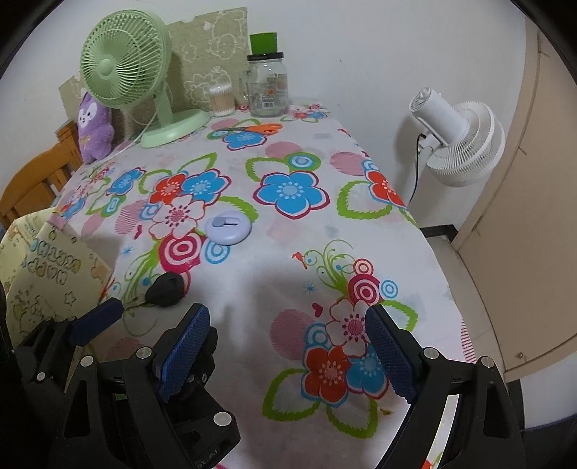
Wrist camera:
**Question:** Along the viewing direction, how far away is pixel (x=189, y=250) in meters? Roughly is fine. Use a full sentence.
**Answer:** The camera depth at pixel (x=189, y=250) is 0.20 m.

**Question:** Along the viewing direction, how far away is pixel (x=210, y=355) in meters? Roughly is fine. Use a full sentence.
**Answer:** The camera depth at pixel (x=210, y=355) is 0.11 m.

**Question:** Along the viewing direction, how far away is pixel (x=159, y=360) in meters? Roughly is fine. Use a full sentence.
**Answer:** The camera depth at pixel (x=159, y=360) is 0.07 m.

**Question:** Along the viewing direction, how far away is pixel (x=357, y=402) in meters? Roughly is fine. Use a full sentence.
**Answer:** The camera depth at pixel (x=357, y=402) is 0.11 m.

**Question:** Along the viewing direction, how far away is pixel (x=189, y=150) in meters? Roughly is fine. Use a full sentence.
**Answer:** The camera depth at pixel (x=189, y=150) is 0.34 m.

